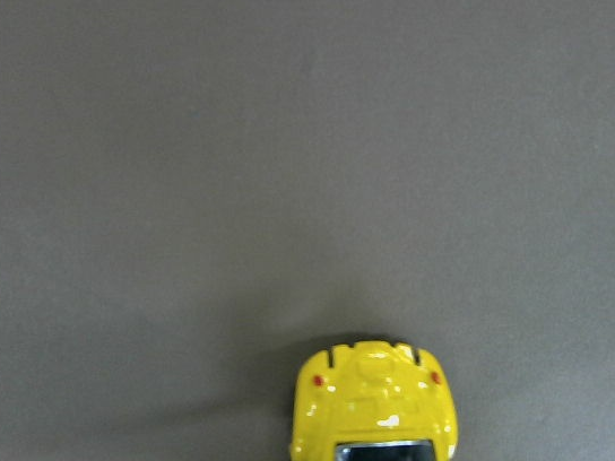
Operator: So how far away from us is the surface at (404, 46) in this picture, in millimeters? Roughly is fine.
Robot: 133 mm
Operator: So how far away from us is the surface at (152, 258) in this picture, in millimeters? Roughly is fine.
Robot: 146 mm
Operator: So how far away from us is the surface at (469, 128) in this picture, in millimeters? Roughly is fine.
Robot: 140 mm
Operator: So how far away from us is the surface at (373, 83) in this picture, in millimeters? Roughly is fine.
Robot: 135 mm
Operator: So how far away from us is the surface at (300, 426) in this picture, in millimeters? Roughly is fine.
Robot: 139 mm
Operator: So how far away from us is the surface at (611, 112) in this picture, in millimeters? Roughly is fine.
Robot: 141 mm
